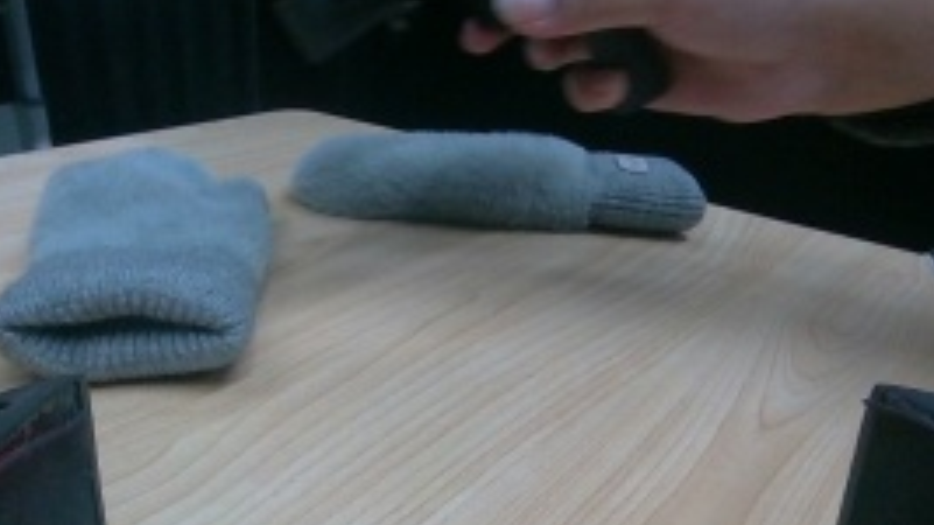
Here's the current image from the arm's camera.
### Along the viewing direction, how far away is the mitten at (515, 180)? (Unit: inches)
16 in.

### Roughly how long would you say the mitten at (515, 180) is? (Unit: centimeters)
22 cm.

